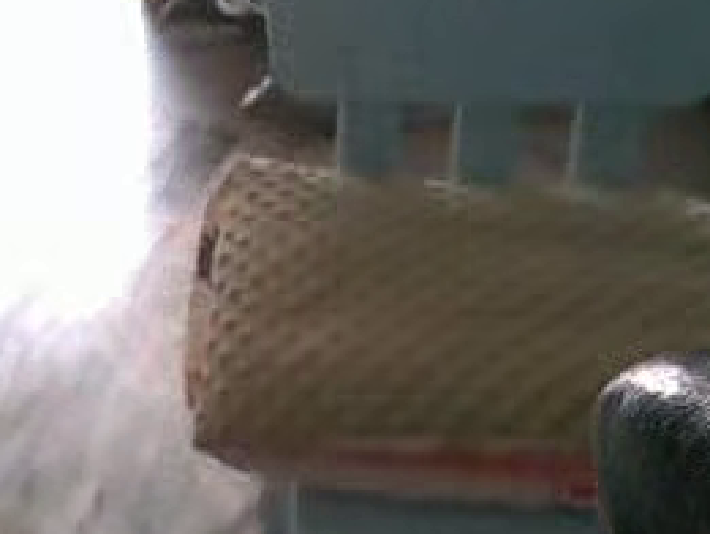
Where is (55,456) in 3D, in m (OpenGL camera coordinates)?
(-0.333, -0.212, -1.198)

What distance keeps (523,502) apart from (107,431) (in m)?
0.611

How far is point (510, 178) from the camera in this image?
3.076 feet

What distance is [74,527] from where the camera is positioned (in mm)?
1116

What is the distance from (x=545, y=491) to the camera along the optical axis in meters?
0.755

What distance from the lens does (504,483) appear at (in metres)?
0.745

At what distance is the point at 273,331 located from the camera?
0.742 m

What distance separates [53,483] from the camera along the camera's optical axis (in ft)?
3.818

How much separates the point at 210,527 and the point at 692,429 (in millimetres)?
1086

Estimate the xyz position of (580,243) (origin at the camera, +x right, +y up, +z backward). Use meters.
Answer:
(0.161, 0.014, -0.846)

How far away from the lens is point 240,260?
80.6 centimetres

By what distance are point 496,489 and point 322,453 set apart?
12.1 centimetres

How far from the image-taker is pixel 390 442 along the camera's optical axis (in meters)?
0.715

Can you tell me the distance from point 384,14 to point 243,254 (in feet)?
0.715

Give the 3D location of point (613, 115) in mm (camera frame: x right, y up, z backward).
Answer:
(199, 116, -929)

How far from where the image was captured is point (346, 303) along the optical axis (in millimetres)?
766
